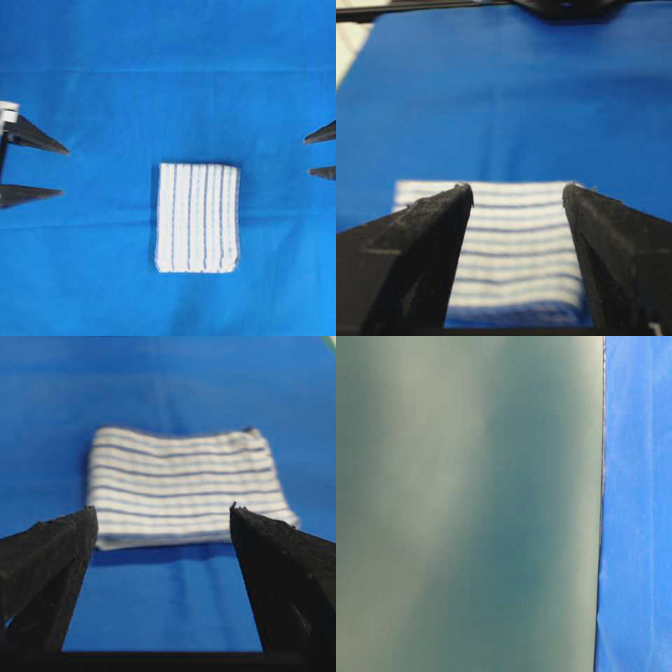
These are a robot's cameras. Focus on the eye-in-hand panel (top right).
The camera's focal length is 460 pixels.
the towel at (520, 253) distance to camera = 400 millimetres
depth to the surface at (496, 137) = 511 millimetres
the surface at (397, 38) distance from viewpoint = 684 millimetres
camera-nearest of the surface at (529, 193) and the surface at (601, 70) = the surface at (529, 193)
